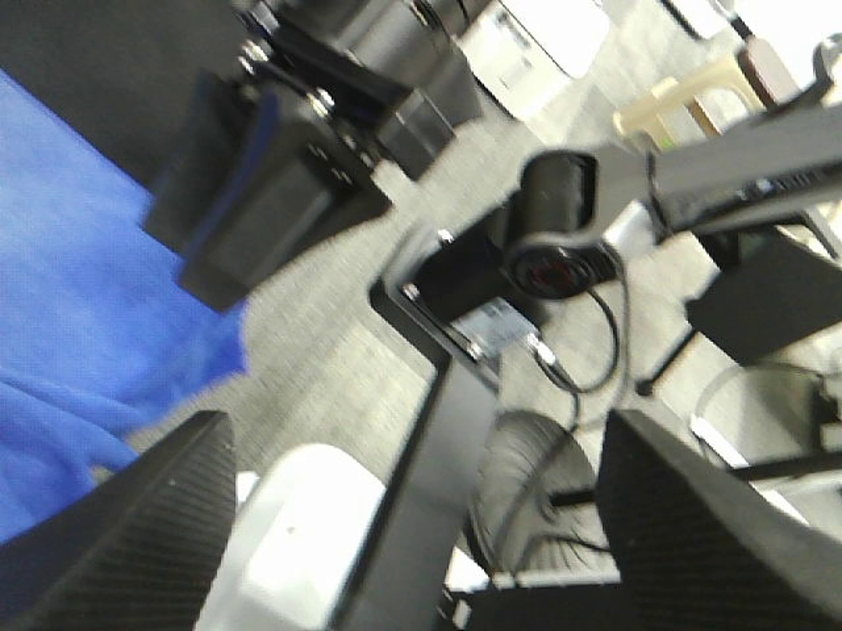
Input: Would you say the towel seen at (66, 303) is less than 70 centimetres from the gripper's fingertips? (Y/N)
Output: Y
